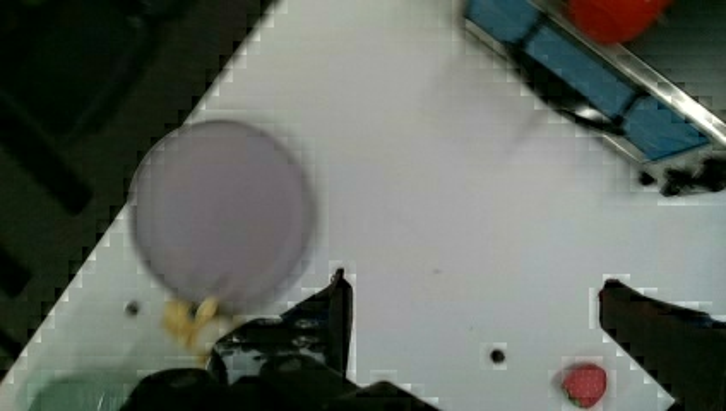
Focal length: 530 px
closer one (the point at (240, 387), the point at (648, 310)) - The point at (240, 387)
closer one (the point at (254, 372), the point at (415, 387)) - The point at (254, 372)
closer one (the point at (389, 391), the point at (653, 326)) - The point at (389, 391)
